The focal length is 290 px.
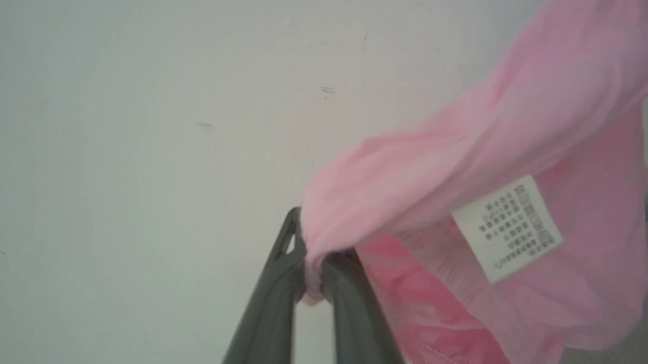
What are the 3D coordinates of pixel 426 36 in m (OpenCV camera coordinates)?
(0.112, -0.159, 0.311)

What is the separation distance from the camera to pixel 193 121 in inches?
10.59

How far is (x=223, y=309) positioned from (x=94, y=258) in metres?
0.13

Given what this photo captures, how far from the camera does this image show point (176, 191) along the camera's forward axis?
0.27 m

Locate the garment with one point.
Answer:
[536, 116]

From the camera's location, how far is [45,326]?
0.27 metres

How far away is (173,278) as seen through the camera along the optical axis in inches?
10.91

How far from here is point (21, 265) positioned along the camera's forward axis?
0.27m

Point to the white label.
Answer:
(506, 228)

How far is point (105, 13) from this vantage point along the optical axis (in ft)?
0.83

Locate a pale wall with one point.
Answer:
[121, 116]

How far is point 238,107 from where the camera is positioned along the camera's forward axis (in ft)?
0.91

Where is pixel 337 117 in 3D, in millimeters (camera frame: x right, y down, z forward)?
(13, -65, 292)

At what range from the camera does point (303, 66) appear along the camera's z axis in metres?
0.29

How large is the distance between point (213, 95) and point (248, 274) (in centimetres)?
17.5

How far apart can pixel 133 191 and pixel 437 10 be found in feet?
1.20

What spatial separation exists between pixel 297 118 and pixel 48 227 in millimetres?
259
